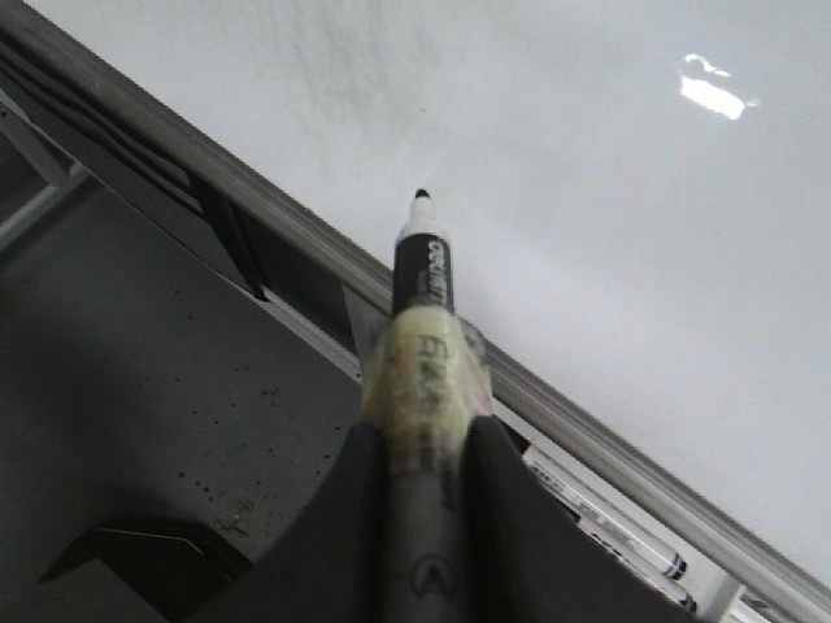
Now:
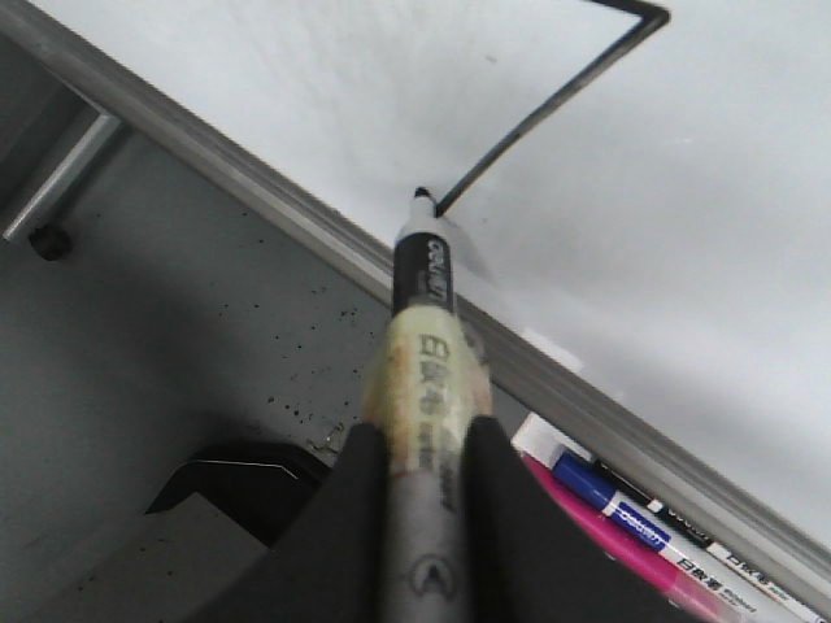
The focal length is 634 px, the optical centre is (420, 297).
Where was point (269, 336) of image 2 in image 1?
[187, 411]
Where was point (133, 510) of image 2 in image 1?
[17, 586]
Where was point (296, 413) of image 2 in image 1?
[206, 490]
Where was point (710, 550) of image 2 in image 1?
hidden
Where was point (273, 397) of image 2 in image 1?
[183, 473]
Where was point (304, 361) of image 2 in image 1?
[220, 437]
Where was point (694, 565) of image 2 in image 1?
hidden
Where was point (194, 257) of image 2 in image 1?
[120, 329]
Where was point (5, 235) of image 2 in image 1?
out of view
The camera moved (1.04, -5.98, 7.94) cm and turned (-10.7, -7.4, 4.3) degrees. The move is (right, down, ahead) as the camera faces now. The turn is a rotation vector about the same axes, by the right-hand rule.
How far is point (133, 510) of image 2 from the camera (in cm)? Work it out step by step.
Same point in image 1: (17, 586)
Lens distortion: small
Without the rotation = (17, 586) rotated by (10.7, 7.4, -4.3) degrees = (160, 462)
Parallax in y = 462 - 510 = -48 px
Pixels from centre = 462 - 297 = 165 px
Depth = (focal length · move down - pixels from centre · move ahead) / parallax = (634 · (-5.98) - 165 · 7.94) / (-48) = (-3791.32 - 1310.1) / (-48) = -5101.42 / (-48) = 106.3 cm
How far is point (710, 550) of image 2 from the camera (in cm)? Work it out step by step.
Same point in image 1: hidden, so can't triangulate
Depth by eye ≈ 31.3 cm
